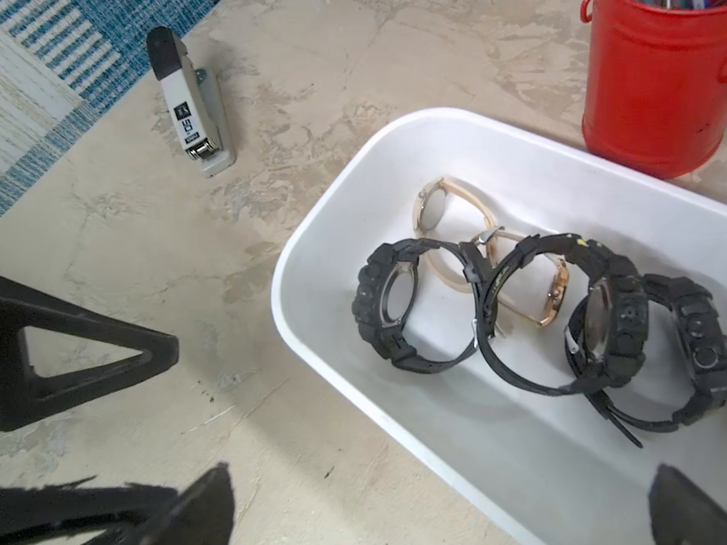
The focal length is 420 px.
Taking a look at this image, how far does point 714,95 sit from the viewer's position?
0.201m

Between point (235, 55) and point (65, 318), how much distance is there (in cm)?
37.5

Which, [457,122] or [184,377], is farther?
[184,377]

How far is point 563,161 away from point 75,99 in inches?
24.07

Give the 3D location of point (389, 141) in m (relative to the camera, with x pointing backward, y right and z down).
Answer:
(-0.283, 0.019, -0.082)

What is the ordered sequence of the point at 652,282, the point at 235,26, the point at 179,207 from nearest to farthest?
the point at 652,282, the point at 179,207, the point at 235,26

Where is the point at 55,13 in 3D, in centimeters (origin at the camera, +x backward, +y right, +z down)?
(-54.6, -34.2, -27.6)

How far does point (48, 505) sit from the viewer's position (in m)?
0.143

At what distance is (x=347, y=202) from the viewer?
0.283m

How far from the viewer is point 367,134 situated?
1.238ft

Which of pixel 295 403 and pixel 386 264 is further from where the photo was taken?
pixel 295 403

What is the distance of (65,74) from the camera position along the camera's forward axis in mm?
578

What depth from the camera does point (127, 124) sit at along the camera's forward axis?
515mm

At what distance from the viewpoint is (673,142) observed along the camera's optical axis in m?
0.231

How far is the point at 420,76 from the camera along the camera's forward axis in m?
0.386

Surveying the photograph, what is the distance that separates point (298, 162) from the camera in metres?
0.392

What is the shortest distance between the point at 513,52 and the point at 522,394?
0.920 ft

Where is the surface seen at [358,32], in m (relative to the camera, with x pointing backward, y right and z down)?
(-0.447, -0.002, -0.236)

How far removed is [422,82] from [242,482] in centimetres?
32.5

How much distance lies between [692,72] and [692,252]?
8.8 cm

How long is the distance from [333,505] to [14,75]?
0.574 meters

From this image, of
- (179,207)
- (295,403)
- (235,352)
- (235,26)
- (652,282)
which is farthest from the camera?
(235,26)

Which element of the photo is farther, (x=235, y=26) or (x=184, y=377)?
(x=235, y=26)
